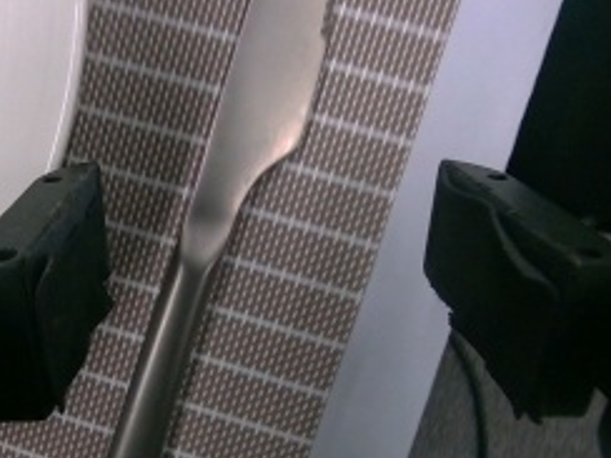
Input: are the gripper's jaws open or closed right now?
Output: the jaws are open, with a wide gap between them.
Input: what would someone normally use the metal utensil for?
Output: it's normally used for cutting or spreading food at a meal.
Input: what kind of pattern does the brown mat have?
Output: it has a woven brown texture with thin, pale lines running across it.
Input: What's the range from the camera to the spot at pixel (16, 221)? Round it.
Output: 0.08 m
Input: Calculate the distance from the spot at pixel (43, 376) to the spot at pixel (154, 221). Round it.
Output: 0.07 m
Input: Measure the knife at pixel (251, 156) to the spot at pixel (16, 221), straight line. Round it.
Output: 0.07 m
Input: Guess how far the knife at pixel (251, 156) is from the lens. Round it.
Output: 0.13 m
